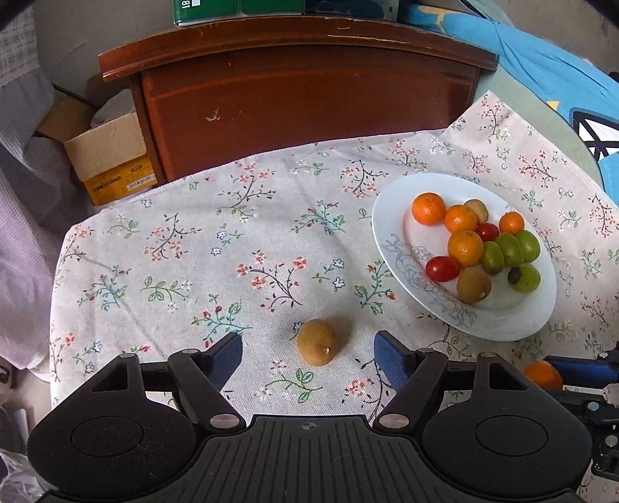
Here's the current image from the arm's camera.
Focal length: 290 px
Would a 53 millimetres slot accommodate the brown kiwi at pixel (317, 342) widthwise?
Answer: yes
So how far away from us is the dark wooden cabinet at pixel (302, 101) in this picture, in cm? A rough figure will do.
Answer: Depth: 27 centimetres.
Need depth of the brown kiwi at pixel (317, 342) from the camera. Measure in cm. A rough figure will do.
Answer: Roughly 17 centimetres.
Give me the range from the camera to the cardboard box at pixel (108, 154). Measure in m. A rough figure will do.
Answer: Somewhere near 0.31 metres.
